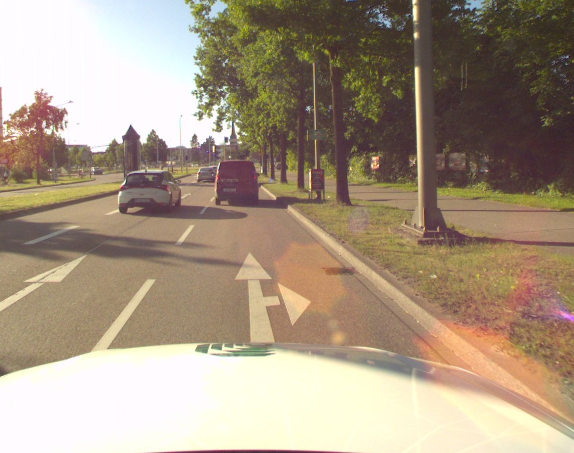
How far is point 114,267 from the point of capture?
7.20m

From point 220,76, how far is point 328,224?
23.0 m

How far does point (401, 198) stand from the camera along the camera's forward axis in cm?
1796

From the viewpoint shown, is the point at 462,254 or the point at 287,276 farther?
the point at 462,254

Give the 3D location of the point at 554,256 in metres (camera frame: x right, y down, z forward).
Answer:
(3.58, 0.35, 7.09)

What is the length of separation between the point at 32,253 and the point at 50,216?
22.8 ft

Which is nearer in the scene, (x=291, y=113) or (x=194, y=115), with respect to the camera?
(x=291, y=113)

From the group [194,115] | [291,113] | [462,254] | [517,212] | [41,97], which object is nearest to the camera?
[462,254]

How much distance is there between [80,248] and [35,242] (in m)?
1.44

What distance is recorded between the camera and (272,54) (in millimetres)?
11706

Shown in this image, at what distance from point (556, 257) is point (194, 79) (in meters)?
30.3

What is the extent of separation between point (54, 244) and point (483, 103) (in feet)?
50.9

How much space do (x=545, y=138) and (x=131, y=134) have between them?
1309 inches

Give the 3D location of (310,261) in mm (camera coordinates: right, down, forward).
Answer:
(327, 523, 7672)

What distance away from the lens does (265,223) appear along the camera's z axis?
12.6m

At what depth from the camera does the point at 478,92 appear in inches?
728

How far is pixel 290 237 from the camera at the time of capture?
1015 cm

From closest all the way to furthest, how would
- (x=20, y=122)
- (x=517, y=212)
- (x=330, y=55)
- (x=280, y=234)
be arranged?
1. (x=280, y=234)
2. (x=517, y=212)
3. (x=330, y=55)
4. (x=20, y=122)

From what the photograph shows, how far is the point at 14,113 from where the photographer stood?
154ft

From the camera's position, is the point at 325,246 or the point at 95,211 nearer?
the point at 325,246

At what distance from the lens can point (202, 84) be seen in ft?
100

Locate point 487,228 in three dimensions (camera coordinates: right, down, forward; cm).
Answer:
(389, -1, 1006)

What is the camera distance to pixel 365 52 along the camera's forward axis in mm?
14260
